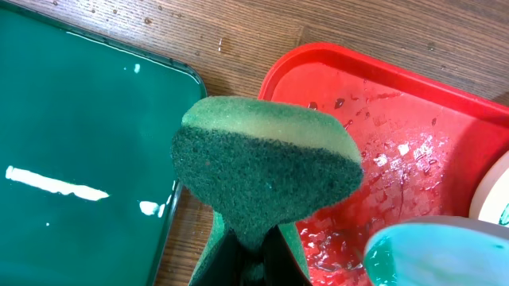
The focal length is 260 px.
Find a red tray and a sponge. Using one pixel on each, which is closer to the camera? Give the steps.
Red tray: at (428, 130), depth ≈ 24.0 cm
Sponge: at (266, 155), depth ≈ 6.8 cm
Depths: 6.8 < 24.0
Closer: sponge
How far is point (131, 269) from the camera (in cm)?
25.7
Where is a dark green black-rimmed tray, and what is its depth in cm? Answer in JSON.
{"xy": [98, 96], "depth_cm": 20.7}
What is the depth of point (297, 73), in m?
0.215
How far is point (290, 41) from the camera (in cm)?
21.0
